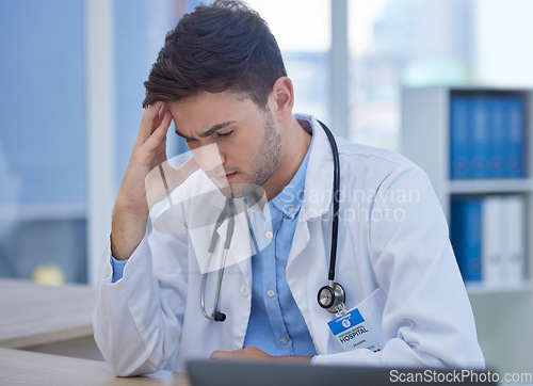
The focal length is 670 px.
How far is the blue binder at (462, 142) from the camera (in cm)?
259.6
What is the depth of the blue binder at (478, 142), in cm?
260.7
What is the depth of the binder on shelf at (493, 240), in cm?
260.9
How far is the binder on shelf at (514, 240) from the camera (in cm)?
262.5
